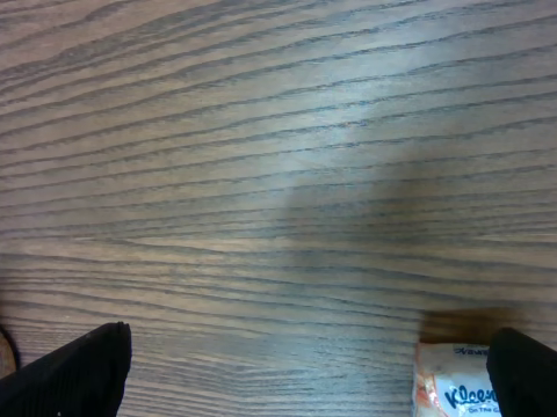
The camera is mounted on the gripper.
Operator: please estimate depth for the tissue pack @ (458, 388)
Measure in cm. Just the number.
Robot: 14.5
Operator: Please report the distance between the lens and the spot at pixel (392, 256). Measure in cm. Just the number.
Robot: 17.4
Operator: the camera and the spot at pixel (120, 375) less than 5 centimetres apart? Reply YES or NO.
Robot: NO
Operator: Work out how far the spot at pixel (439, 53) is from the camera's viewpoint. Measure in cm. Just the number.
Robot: 15.3
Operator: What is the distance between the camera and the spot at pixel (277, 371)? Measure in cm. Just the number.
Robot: 20.2
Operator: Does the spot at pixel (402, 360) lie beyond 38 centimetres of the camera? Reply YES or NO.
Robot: NO
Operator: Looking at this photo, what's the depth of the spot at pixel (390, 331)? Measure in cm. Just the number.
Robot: 18.1
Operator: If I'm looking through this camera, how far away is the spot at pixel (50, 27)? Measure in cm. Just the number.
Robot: 19.9
